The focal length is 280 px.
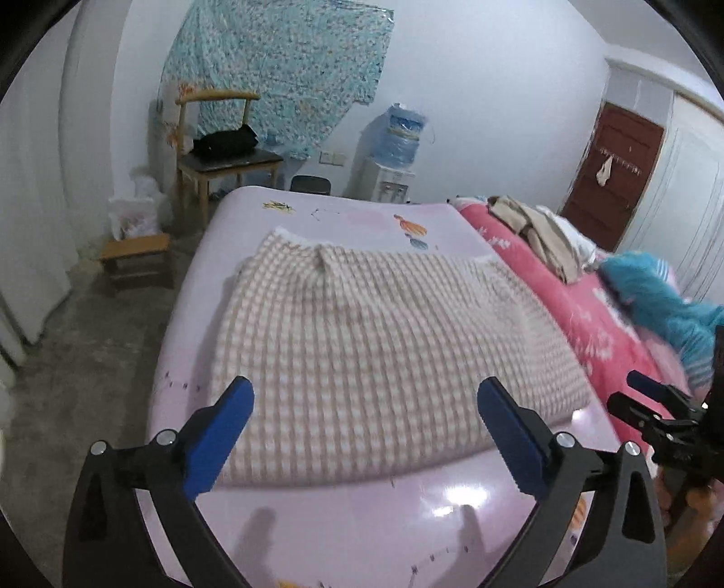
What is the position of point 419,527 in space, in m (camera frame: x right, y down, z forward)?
(0.048, 0.185, 0.172)

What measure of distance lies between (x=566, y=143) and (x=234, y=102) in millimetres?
2774

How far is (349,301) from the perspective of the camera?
0.898ft

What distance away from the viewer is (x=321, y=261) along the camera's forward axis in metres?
0.319

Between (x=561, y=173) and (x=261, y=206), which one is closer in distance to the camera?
(x=261, y=206)

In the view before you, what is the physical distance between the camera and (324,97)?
1334 mm

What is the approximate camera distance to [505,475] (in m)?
0.218

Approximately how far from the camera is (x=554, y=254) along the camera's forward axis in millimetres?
575

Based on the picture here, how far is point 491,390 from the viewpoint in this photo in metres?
0.097

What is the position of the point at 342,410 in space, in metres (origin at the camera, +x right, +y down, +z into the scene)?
(-0.015, 0.082, 0.206)

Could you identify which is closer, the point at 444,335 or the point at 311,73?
the point at 444,335

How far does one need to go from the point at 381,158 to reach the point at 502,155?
1055 millimetres

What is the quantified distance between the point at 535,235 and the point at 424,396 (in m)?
0.629

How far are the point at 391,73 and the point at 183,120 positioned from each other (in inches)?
48.83

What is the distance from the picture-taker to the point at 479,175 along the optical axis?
6.179 feet

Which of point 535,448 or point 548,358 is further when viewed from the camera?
point 548,358

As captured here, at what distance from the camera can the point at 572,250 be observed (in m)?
0.582

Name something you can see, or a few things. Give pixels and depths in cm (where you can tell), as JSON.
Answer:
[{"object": "water dispenser", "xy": [393, 154]}, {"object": "low wooden stool", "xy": [135, 263], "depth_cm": 82.2}, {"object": "wooden chair", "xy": [221, 158], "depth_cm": 93.1}, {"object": "turquoise patterned cloth", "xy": [281, 68]}, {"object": "dark red door", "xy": [620, 171]}, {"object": "checked garment", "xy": [362, 334], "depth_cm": 25.0}]
